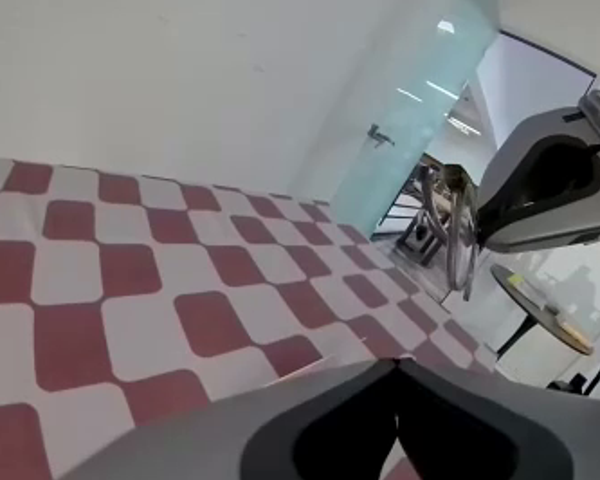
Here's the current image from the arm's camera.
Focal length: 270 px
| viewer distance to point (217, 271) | 0.375 m. |
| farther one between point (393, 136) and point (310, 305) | Point (393, 136). |
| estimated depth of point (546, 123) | 0.121 m. |
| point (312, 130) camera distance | 1.353 m. |
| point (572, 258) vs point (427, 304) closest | Point (427, 304). |
